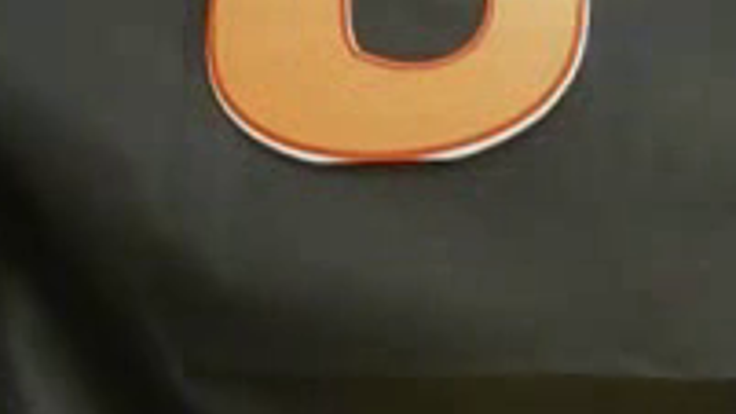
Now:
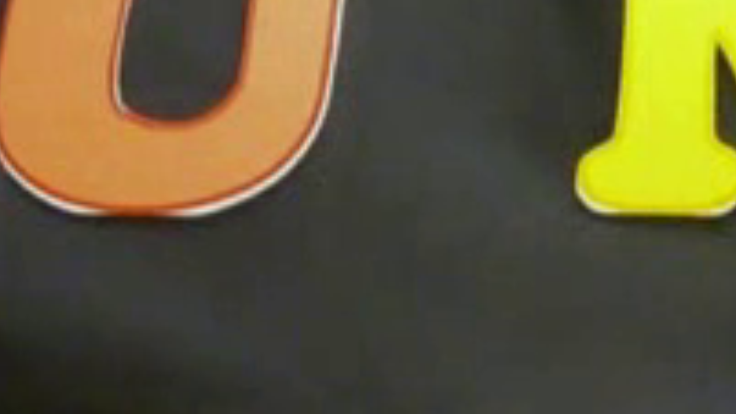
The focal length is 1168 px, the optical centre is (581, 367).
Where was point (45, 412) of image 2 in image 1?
[296, 373]
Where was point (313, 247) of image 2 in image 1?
[577, 186]
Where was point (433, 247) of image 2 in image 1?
[706, 181]
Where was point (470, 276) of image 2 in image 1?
out of view
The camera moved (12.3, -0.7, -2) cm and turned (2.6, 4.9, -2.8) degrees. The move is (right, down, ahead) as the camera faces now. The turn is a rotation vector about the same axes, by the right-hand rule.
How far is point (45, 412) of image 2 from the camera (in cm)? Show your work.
In image 1: (296, 373)
Lens distortion: too large to triangulate
Depth: about 76.4 cm
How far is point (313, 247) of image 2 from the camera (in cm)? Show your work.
In image 1: (577, 186)
Lens distortion: too large to triangulate
Depth: about 75.3 cm
